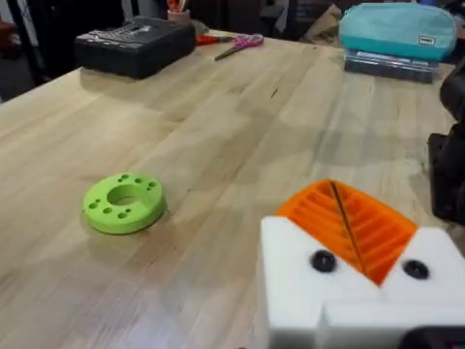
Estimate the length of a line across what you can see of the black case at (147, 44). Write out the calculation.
Real span ≈ 26.8 cm
Opposite edges: (82, 66), (194, 29)
Span in the image = √((194 - 82)² + (66 - 29)²) = 118 px
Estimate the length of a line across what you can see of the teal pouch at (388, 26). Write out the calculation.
Real span ≈ 23.1 cm
Opposite edges: (341, 20), (455, 36)
Span in the image = √((455 - 341)² + (36 - 20)²) = 115 px
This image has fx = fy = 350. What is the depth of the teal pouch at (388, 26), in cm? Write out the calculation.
Depth = focal length · real span / span in the image = 350 · 23.1 / 115 = 70.3 cm
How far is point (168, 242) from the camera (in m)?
0.373
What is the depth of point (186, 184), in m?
0.452
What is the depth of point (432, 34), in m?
0.716
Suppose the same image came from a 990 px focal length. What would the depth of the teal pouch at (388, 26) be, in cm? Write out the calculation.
Depth = focal length · real span / span in the image = 990 · 23.1 / 115 = 198.9 cm
